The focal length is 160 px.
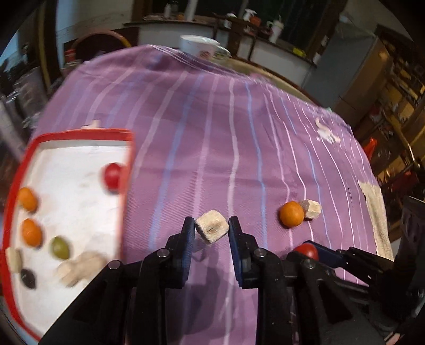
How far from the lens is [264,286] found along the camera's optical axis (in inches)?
2.06

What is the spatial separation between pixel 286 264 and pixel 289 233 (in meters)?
0.145

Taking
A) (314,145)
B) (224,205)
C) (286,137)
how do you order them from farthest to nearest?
(314,145) > (286,137) > (224,205)

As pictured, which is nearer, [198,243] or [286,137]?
[198,243]

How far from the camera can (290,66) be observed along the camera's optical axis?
4.349 feet

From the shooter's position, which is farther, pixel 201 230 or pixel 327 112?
pixel 327 112

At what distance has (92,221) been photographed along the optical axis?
14.1cm

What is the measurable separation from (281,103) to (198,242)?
0.426 metres

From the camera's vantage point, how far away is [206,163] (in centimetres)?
22.1

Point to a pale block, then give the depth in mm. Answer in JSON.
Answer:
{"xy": [212, 230], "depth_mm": 106}

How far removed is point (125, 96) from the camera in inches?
9.73

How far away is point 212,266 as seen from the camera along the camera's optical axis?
0.151 meters

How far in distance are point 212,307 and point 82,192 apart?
0.200 meters

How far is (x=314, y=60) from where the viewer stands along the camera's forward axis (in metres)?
1.220

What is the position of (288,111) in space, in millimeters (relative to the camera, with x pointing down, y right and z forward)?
(-167, 206, 390)

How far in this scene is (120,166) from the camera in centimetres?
16.1

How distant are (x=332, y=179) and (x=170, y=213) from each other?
322 mm

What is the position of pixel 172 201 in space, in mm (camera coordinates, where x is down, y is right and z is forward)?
(33, -45, 181)

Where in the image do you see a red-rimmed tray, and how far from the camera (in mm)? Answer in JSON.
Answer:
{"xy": [80, 132], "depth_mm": 172}

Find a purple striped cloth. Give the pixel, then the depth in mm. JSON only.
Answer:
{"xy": [212, 146], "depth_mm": 241}
